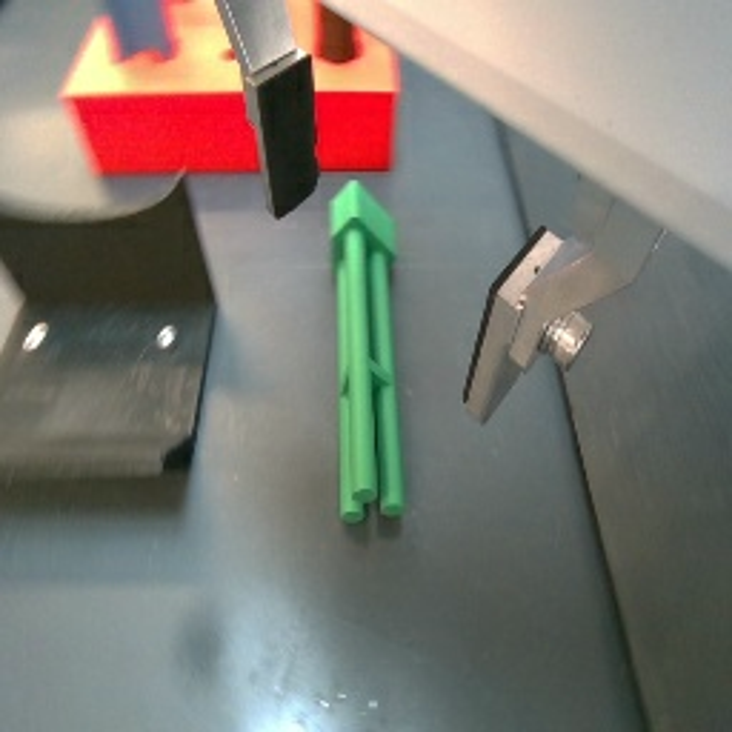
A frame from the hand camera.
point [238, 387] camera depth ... 0.256 meters.
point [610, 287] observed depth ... 0.092 meters.
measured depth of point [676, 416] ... 0.202 meters.
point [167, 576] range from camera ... 0.209 meters.
